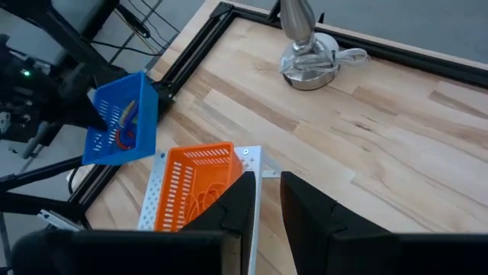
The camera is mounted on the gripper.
Input: What's the sideways correction so the jaws line up with the orange basket @ (203, 166)?
Output: For the orange basket @ (203, 166): 3.0 inches to the left.
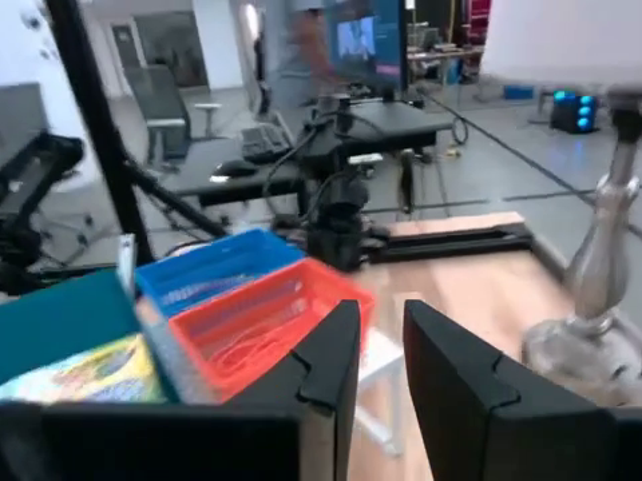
Input: What's the sideways correction so the jaws line up with the orange basket @ (242, 329)?
Output: For the orange basket @ (242, 329): 4.1 inches to the left.
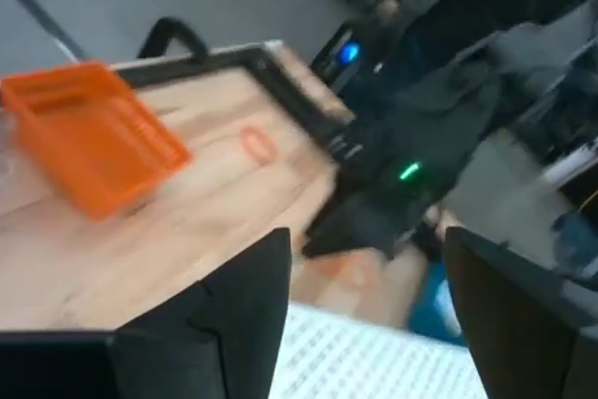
Input: What's the sideways correction so the jaws line up with the orange bin @ (92, 134)?
Output: For the orange bin @ (92, 134): 10.8 inches to the left.
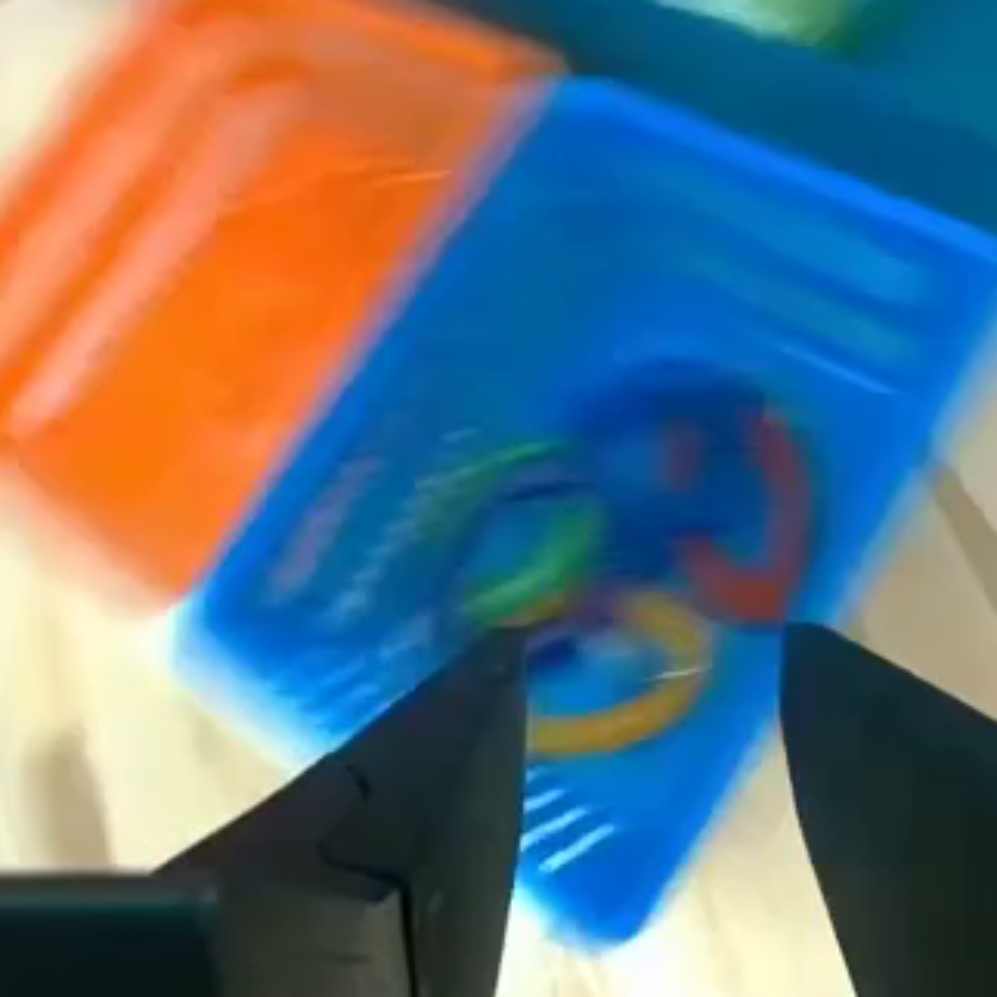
Input: What's the sideways correction so the jaws line up with the orange basket @ (113, 366)?
Output: For the orange basket @ (113, 366): 5.5 inches to the left.
